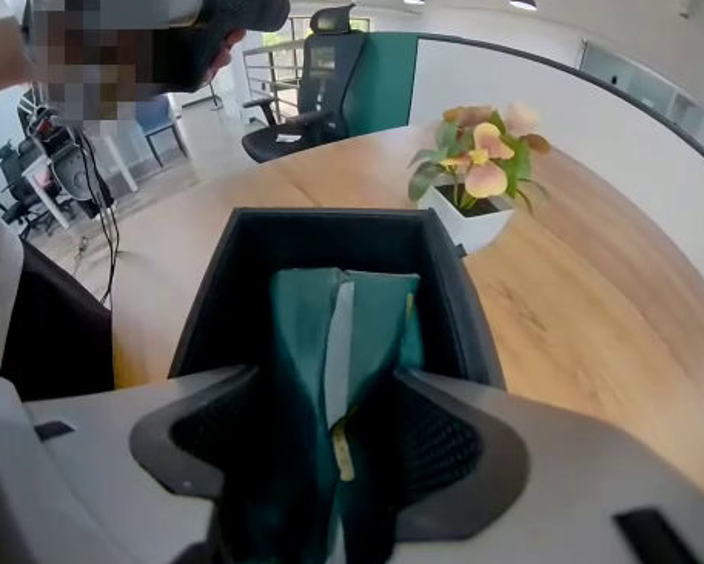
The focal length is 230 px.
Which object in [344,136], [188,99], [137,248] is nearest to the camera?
[137,248]

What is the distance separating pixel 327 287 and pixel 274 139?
1400 mm

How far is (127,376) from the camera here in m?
0.146

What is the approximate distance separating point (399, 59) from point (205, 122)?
3655 mm

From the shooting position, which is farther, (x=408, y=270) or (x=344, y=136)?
(x=344, y=136)

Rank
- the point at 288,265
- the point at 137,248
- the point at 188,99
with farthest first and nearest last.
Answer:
the point at 188,99 > the point at 137,248 > the point at 288,265

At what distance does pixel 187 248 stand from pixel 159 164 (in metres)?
2.921

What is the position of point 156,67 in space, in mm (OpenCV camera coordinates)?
(-132, -144, 86)

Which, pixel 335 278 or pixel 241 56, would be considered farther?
pixel 241 56

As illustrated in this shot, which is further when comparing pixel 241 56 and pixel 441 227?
pixel 241 56

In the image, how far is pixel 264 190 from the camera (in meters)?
0.296

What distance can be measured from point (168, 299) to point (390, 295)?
21.3 centimetres

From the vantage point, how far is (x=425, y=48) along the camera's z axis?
616 mm

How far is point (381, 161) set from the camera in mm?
356

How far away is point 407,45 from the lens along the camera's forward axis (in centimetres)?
66.1

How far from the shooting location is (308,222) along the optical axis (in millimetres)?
138

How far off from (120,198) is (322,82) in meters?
2.268

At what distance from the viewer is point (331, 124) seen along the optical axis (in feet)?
3.701

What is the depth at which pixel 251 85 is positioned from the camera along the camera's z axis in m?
2.464

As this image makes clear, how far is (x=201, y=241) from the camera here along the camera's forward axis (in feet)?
0.780

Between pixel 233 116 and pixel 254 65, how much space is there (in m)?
1.044

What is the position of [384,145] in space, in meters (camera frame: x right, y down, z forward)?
(0.065, -0.256, 0.395)

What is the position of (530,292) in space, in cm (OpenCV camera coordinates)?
(19.3, 1.5, 22.2)
